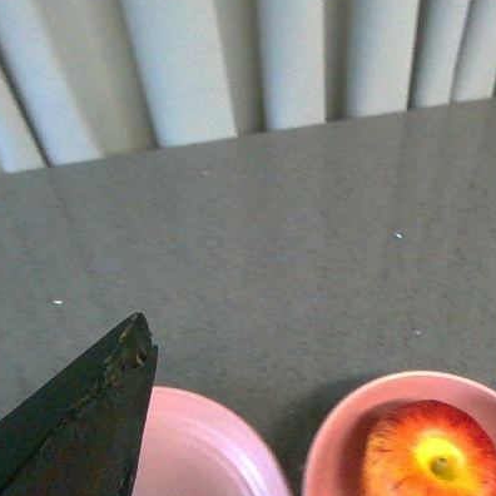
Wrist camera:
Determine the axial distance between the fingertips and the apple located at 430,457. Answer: 7.5 centimetres.
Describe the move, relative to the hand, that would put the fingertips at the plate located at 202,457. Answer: Left by 7.0 centimetres, down by 20.3 centimetres, forward by 10.6 centimetres.
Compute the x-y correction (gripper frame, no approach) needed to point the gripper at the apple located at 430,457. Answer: Right by 5.3 centimetres, down by 15.7 centimetres.
